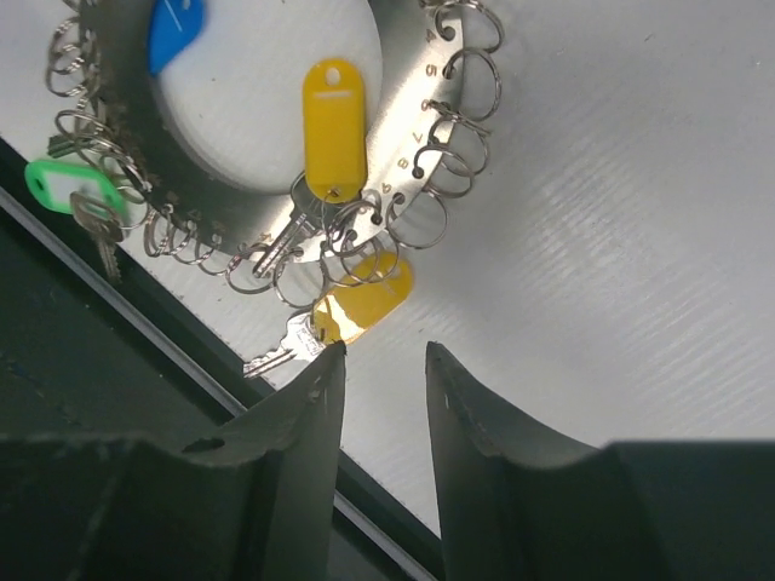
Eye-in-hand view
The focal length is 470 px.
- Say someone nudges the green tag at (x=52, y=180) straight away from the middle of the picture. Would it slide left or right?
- Left.
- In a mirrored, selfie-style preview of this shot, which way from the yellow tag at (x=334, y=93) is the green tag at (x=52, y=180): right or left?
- Right.
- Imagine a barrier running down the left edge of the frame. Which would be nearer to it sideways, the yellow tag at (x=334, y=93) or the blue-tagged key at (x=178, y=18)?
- The blue-tagged key.
